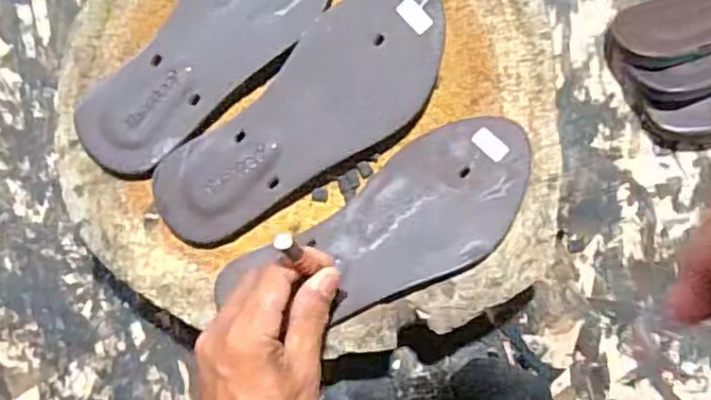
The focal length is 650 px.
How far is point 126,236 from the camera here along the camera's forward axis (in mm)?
467

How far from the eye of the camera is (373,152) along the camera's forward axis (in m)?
0.485

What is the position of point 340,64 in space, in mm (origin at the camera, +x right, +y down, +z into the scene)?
(-10, -96, 471)

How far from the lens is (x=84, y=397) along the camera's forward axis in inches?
20.60

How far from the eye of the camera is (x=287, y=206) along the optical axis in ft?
1.583

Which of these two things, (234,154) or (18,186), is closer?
(234,154)

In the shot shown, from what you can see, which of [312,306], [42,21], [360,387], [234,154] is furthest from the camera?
[42,21]

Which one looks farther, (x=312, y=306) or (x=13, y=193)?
(x=13, y=193)

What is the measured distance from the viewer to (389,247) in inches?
17.95

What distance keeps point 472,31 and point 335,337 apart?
248mm

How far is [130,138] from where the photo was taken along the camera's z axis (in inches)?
18.53

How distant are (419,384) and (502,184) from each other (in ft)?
0.580

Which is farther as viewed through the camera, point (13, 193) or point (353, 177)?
point (13, 193)

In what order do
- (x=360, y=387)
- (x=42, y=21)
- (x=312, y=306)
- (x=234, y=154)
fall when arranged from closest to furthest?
(x=312, y=306)
(x=234, y=154)
(x=360, y=387)
(x=42, y=21)

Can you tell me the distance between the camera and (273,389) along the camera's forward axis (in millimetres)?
357

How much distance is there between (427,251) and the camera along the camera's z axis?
18.06 inches

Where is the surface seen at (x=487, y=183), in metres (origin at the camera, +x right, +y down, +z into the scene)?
(0.094, -0.011, 0.463)

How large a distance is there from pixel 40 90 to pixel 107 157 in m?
0.150

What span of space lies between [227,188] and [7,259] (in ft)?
0.728

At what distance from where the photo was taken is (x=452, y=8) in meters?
0.495

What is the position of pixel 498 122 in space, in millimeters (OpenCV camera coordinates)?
(104, -56, 473)

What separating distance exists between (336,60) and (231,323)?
0.205m

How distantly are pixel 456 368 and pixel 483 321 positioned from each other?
0.044 meters
